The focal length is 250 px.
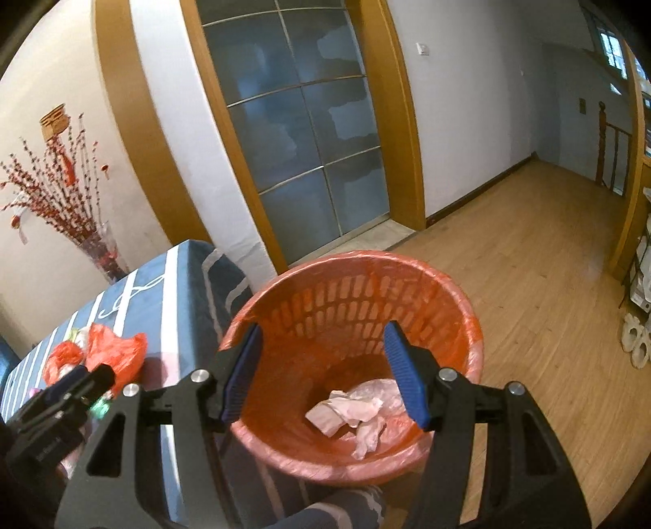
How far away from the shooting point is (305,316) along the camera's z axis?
367 millimetres

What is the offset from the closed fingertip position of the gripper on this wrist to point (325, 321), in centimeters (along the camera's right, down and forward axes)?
(0.0, 5.0, 25.4)

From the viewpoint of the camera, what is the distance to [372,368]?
435 millimetres

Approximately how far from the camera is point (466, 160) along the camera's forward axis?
151.4 cm

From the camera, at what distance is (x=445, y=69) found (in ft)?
3.563

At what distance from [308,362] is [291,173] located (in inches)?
44.51

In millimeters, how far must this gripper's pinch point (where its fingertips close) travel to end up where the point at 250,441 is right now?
140

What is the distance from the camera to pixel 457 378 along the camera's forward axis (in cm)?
6.9

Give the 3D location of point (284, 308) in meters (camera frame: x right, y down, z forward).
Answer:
(-0.055, 0.059, 0.341)

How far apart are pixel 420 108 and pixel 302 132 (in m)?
0.696

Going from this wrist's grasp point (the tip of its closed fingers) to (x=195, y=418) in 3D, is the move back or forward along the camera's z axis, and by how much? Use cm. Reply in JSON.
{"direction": "back", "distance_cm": 7.6}

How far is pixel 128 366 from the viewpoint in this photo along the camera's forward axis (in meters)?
0.191

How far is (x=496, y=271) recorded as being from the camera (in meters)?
1.150

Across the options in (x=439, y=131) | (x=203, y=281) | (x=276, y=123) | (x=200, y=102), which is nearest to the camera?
(x=203, y=281)

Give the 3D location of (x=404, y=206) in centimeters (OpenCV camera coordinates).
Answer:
(52.6, -39.7, 155.8)

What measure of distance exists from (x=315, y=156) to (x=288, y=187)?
23.5cm

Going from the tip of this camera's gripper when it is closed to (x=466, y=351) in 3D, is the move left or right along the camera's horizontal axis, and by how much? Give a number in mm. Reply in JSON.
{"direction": "right", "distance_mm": 128}

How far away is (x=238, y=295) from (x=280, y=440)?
0.540m

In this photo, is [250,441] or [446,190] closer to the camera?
[250,441]

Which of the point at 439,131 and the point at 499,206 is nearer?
the point at 439,131

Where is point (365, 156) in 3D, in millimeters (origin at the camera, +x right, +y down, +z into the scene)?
(255, -686, 1444)

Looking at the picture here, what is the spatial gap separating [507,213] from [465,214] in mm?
389

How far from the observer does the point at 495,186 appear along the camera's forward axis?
1.872 meters

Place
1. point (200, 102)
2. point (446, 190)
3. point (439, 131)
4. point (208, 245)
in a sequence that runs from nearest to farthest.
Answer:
point (208, 245)
point (200, 102)
point (439, 131)
point (446, 190)

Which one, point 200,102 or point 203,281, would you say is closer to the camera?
point 203,281

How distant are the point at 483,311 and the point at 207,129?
1403 mm

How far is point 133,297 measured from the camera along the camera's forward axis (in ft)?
1.283
